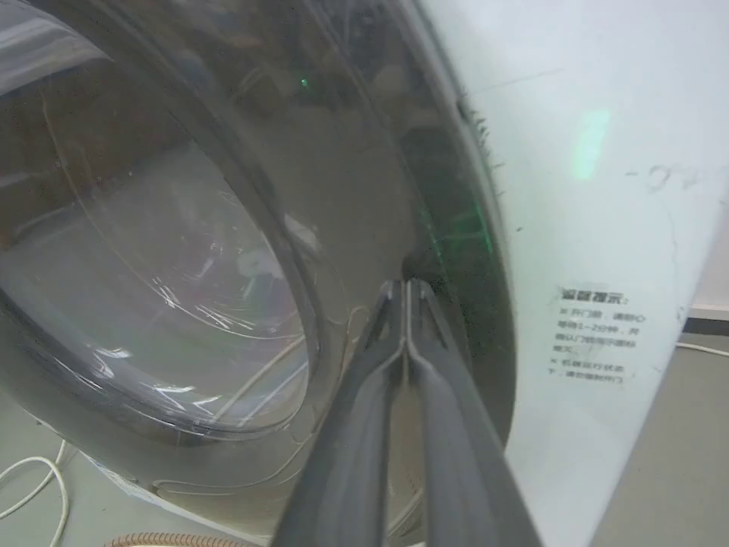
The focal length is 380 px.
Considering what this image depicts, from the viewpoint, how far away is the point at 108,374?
338mm

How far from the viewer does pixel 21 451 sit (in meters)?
0.758

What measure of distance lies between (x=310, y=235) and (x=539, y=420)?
0.139 m

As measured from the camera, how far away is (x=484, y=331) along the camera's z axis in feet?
0.376

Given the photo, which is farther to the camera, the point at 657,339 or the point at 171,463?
the point at 171,463

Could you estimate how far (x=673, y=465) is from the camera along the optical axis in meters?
0.501

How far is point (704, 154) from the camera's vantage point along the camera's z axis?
9.2 centimetres

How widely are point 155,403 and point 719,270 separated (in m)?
0.852

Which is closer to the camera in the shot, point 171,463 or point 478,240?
point 478,240

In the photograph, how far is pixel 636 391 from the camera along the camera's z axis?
0.142m

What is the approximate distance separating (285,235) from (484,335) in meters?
0.074

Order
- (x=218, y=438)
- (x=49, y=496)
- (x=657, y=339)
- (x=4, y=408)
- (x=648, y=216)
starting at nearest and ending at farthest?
1. (x=648, y=216)
2. (x=657, y=339)
3. (x=218, y=438)
4. (x=49, y=496)
5. (x=4, y=408)

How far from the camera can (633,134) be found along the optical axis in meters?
0.096

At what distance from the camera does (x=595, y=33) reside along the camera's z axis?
0.288ft

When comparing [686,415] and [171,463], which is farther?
[686,415]

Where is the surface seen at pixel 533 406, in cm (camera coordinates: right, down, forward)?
(7.8, 6.2, 16.8)

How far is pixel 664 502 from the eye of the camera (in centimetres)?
46.7

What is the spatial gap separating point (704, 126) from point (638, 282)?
0.052m

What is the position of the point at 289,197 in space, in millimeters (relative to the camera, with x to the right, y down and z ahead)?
(-24, -24, 121)

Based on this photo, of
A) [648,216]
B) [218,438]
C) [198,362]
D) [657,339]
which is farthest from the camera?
[198,362]

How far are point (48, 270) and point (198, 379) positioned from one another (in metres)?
0.149

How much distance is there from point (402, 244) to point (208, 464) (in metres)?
0.274

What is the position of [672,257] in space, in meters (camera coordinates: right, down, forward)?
(0.098, -0.005, 0.109)
